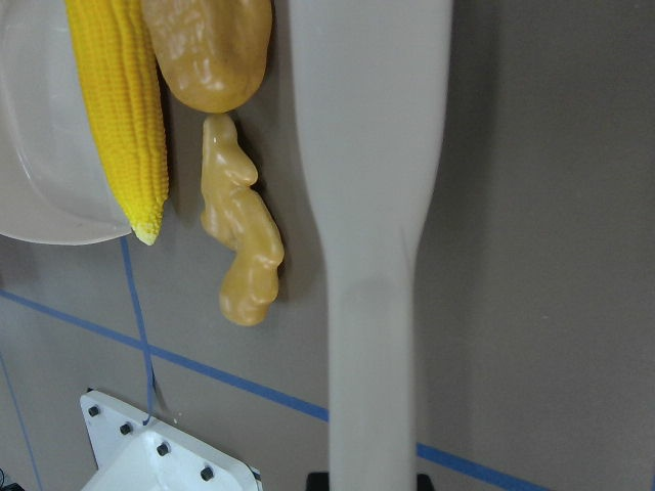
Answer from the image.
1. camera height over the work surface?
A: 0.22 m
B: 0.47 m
A
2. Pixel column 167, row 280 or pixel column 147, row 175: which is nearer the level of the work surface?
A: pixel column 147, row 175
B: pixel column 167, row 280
B
